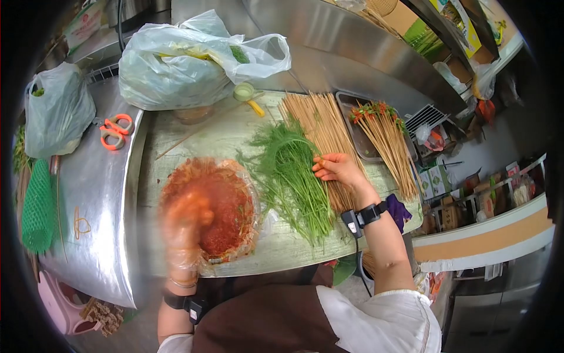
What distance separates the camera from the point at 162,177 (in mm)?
364

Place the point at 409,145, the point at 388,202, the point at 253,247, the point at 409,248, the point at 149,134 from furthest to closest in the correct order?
the point at 409,248
the point at 409,145
the point at 388,202
the point at 149,134
the point at 253,247

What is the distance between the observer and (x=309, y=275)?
40.2cm

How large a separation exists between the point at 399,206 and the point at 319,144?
338 mm

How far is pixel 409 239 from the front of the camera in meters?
1.15

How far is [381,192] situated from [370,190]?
0.823 feet

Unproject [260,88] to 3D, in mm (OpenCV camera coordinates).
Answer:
(-82, -299, 540)

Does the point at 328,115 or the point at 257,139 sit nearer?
the point at 257,139

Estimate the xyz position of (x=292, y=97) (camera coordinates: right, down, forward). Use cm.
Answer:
(2.3, -27.2, 55.7)

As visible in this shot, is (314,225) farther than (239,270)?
Yes

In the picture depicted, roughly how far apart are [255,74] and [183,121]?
25.6 centimetres

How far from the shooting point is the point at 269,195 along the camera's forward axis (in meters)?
0.42

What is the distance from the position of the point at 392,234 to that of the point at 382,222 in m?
0.04

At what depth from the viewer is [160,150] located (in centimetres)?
38.1

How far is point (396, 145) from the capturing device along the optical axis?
0.54m

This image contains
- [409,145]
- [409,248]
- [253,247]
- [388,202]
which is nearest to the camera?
[253,247]

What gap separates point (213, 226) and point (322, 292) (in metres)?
0.25

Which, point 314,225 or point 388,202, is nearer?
point 314,225

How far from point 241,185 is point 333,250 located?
0.947 ft

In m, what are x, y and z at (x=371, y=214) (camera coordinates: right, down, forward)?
(0.182, 0.076, 0.346)

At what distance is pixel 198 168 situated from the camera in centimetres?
34.7

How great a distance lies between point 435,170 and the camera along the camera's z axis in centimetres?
159.7

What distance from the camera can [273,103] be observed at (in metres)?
0.54
